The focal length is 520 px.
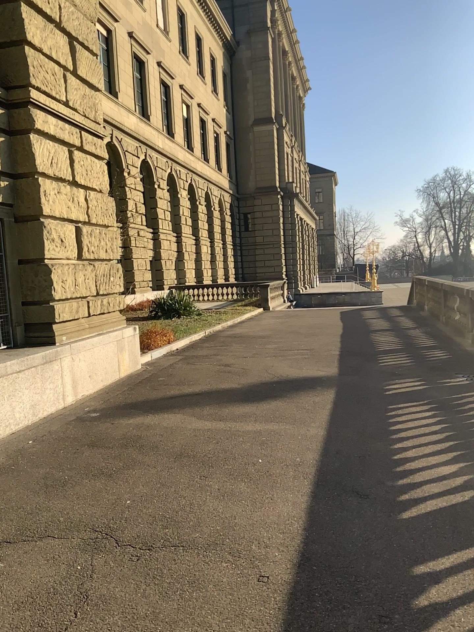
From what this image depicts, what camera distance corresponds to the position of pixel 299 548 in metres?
3.01

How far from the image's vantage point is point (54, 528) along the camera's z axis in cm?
328

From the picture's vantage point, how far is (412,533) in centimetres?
318

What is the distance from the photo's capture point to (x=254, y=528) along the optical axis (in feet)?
10.6

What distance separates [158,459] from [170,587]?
5.74 feet

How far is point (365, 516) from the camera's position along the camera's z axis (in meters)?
3.39

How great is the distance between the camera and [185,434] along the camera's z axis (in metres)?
4.97

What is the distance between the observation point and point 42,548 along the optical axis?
3018 mm

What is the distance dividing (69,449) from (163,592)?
246 centimetres

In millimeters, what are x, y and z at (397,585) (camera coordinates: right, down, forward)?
(816, 1395, 2648)

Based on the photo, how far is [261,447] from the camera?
15.3 ft

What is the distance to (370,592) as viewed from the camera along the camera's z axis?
258cm

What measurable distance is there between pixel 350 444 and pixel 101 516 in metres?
2.33

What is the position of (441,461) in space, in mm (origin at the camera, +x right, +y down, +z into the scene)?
(1671, 1238, 4250)

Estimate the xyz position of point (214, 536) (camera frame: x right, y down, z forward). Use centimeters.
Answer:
(-13, 137, 316)
